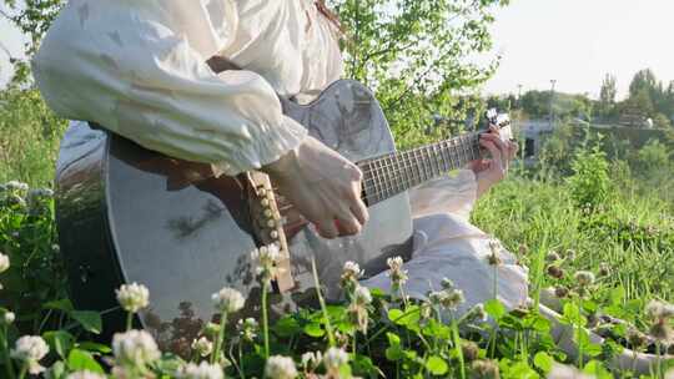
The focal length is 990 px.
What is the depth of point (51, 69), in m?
1.745
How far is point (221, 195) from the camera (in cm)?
186.9
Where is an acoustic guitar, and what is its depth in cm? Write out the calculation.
Position in the image: (229, 218)
Edges: (64, 252), (506, 136)
Span in the image = sqrt((506 - 64)^2 + (252 - 136)^2) = 457 px
Physical span: about 85.0 cm
Depth = focal length * physical span / span in the image = 990 * 85.0 / 457 = 184.1 cm
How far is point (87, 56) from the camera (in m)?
1.716
